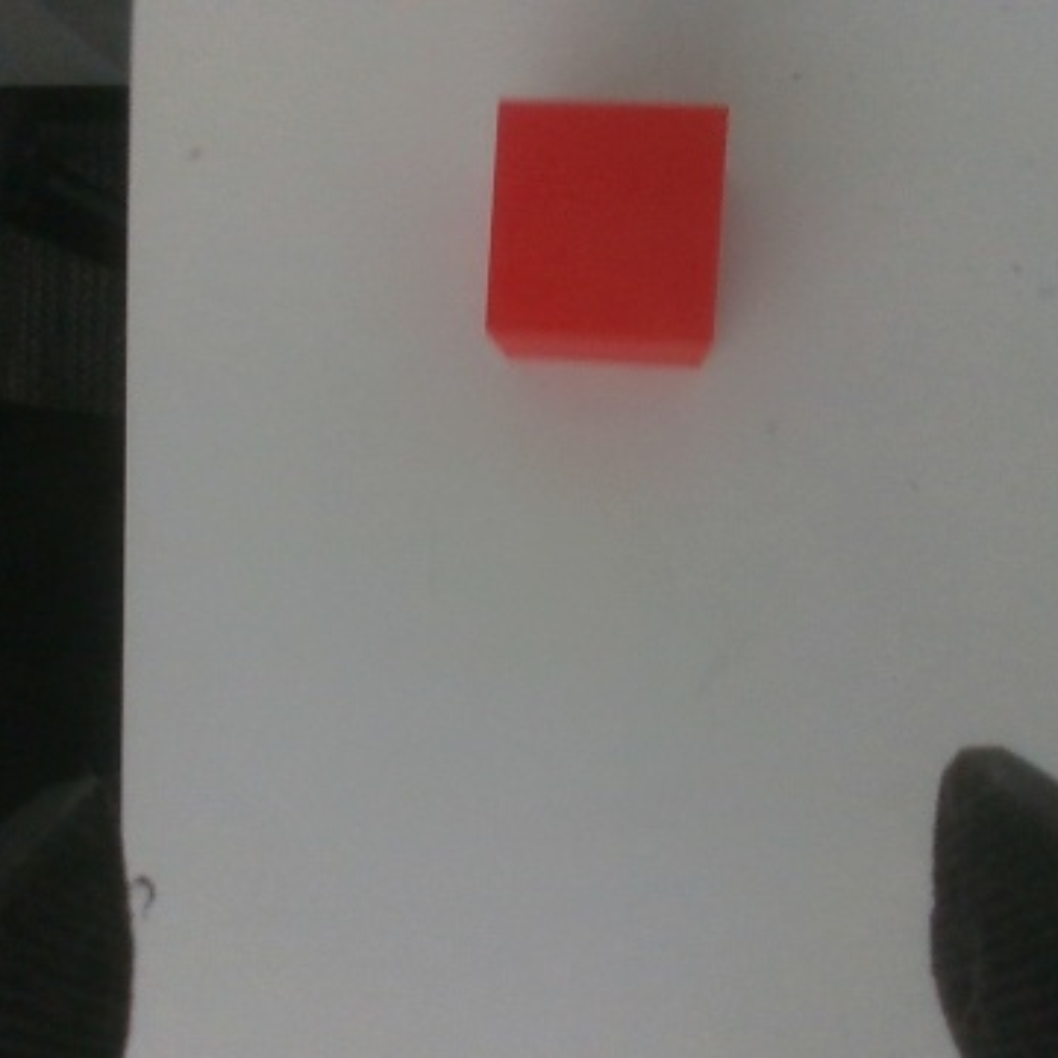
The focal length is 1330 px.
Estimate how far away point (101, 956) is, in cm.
11.0
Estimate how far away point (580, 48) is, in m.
0.33
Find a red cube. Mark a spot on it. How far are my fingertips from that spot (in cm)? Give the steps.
Where the fingertips would meet: pixel (553, 855), depth: about 11.9 cm
Red cube: pixel (609, 166), depth: about 27.0 cm
Forward = object depth - fingertip depth = 27.0 - 11.9 = 15.1 cm
Right of the fingertips: about 1.6 cm
Down from the fingertips: about -10.4 cm
Straight-line distance = sqrt(forward^2 + right^2 + down^2) = sqrt(15.1^2 + 1.6^2 + (-10.4)^2) = 18.4 cm
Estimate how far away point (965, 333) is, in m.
0.32
